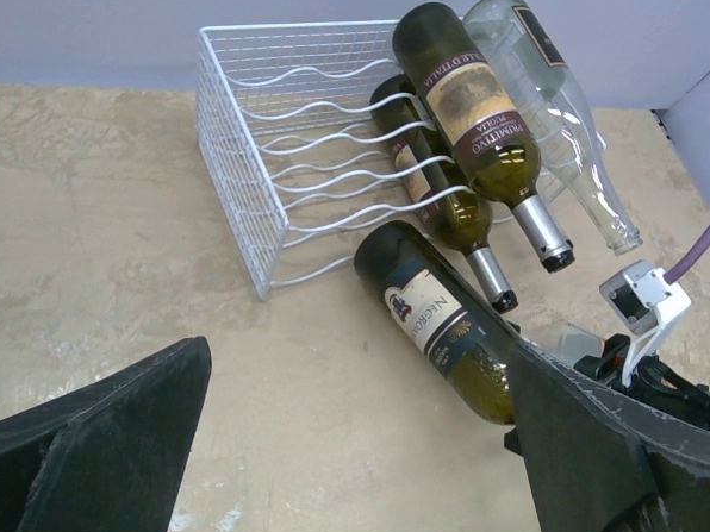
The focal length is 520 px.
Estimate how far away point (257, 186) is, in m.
0.404
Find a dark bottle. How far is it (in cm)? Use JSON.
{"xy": [459, 331], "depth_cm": 43.1}
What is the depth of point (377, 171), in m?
0.619
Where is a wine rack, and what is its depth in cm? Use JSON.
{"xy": [290, 77], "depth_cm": 51.3}
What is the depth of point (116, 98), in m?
0.549
